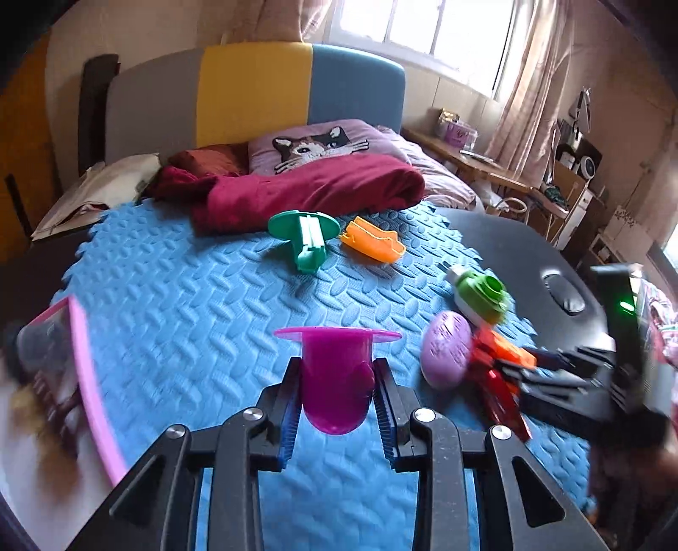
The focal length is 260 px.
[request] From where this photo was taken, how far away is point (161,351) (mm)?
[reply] 168 millimeters
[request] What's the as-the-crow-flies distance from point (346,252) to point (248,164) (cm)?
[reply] 56.8 centimeters
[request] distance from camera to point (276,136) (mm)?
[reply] 663 millimeters
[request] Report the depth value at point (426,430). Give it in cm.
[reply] 6.7 centimeters
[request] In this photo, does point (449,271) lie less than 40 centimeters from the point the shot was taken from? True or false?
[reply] True
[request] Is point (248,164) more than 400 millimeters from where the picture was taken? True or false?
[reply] True
